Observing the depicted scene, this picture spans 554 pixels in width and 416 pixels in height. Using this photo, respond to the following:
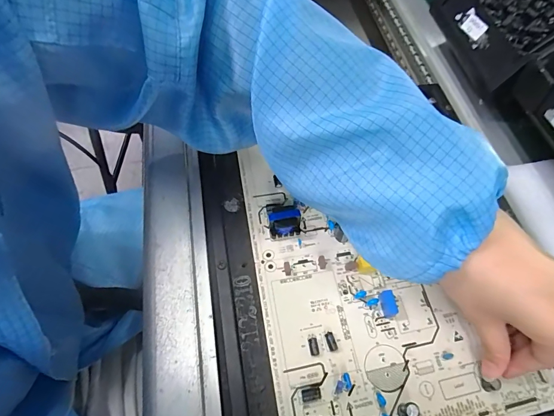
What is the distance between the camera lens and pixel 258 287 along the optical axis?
27.1cm

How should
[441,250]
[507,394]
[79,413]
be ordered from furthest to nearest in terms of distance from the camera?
1. [79,413]
2. [507,394]
3. [441,250]

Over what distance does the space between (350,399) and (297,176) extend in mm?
153

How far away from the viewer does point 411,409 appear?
0.697 feet

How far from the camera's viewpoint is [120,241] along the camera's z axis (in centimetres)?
45.2

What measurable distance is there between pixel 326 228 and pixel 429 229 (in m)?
0.129

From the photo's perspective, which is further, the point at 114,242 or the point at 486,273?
the point at 114,242

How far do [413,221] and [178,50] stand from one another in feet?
0.501

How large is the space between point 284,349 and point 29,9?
239 millimetres

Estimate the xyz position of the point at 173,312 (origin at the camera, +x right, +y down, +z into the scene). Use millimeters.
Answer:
(-71, 72, 252)

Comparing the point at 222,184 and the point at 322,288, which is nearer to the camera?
the point at 322,288

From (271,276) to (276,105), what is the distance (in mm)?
133

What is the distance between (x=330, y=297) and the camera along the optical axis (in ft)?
0.873

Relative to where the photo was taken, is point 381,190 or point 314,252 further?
point 314,252

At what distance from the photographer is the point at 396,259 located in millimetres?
195

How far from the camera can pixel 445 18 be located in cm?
35.6

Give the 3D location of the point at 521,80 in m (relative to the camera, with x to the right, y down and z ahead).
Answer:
(0.205, -0.107, 0.278)

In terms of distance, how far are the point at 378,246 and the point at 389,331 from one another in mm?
87

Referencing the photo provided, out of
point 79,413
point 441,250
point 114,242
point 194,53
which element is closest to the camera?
point 441,250

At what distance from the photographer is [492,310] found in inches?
7.36

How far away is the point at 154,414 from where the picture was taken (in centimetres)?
22.0

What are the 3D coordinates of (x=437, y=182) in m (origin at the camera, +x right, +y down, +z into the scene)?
(0.081, -0.013, 0.171)

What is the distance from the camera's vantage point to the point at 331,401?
0.231 m
